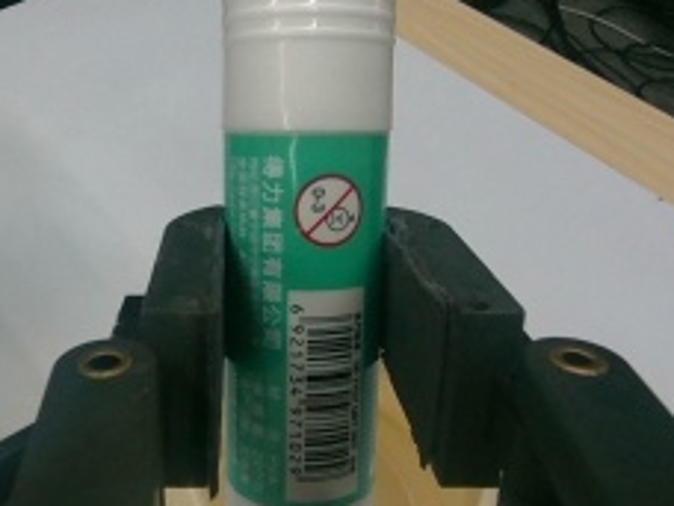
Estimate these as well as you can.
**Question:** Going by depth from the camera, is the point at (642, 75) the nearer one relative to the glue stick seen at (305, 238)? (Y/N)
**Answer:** N

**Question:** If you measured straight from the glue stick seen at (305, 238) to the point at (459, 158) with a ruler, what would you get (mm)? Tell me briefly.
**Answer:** About 303 mm, straight-line.

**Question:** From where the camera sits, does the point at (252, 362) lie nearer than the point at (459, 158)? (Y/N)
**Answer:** Y

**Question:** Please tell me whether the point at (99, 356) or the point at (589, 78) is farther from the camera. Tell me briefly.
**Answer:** The point at (589, 78) is the farther one.

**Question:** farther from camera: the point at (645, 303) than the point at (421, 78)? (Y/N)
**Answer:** N

